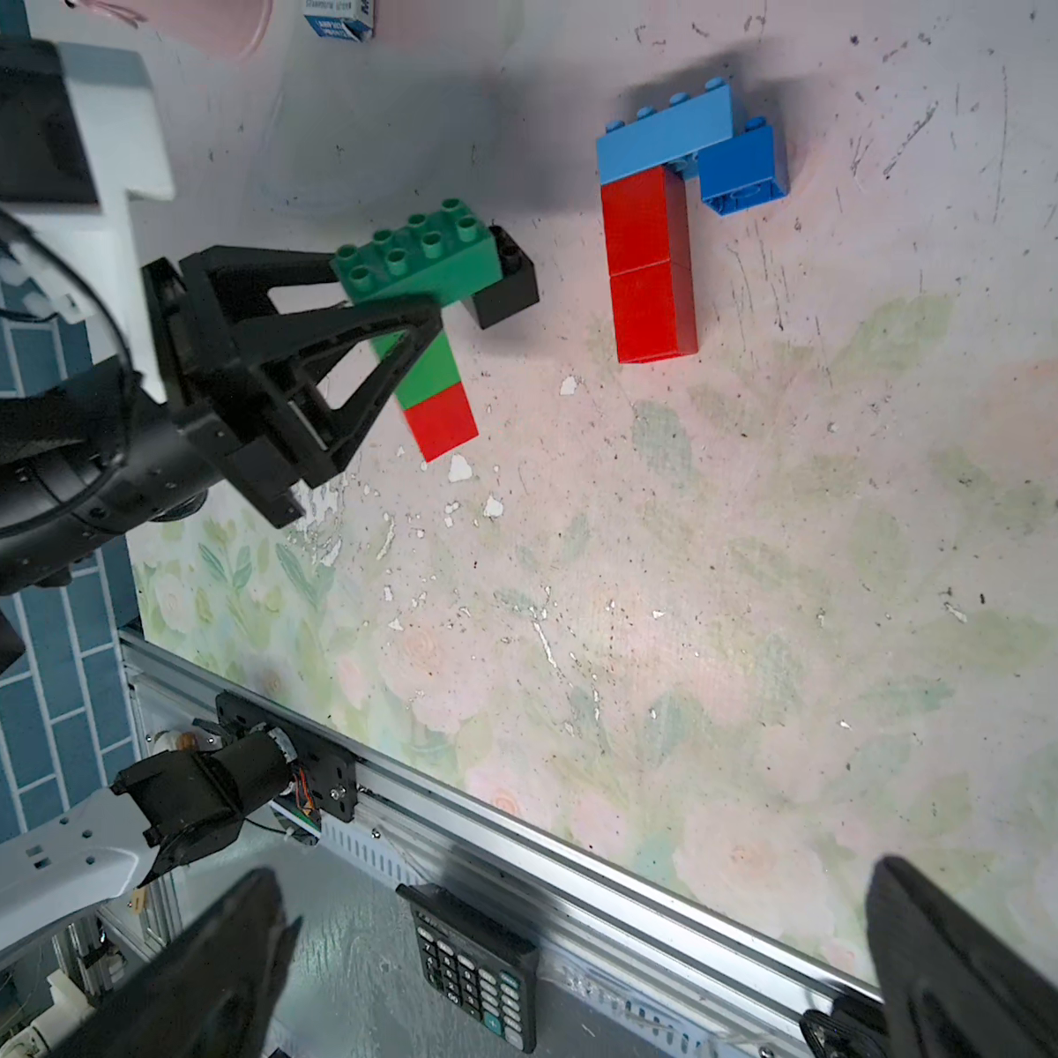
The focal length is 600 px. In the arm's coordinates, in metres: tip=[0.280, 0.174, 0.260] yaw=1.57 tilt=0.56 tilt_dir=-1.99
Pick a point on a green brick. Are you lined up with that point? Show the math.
Green brick: at (417, 257)
Going straight down, the gripper lands at: (807, 542)
Gap right in the picture ~ -0.143 m
Gap up in the picture ~ 0.120 m
Picture right, in the arm's axes = (cos(yaw), sin(yaw)) = (cos(1.57), sin(1.57)) = (0.001, 1.000)
Picture up, in the arm's axes = (-sin(yaw), cos(yaw)) = (-1.000, 0.001)
Move = gap right * picture right + gap up * picture up = -0.143 * (0.001, 1.000) + 0.120 * (-1.000, 0.001) = (-0.120, -0.143) m
New position = tip + move = (0.280, 0.174) + (-0.120, -0.143) = (0.160, 0.031) m
Length of the move = sqrt((-0.120)**2 + (-0.143)**2) = 0.187 m
Lined up (within 0.02 m)? 0.187 >= 0.02, so no
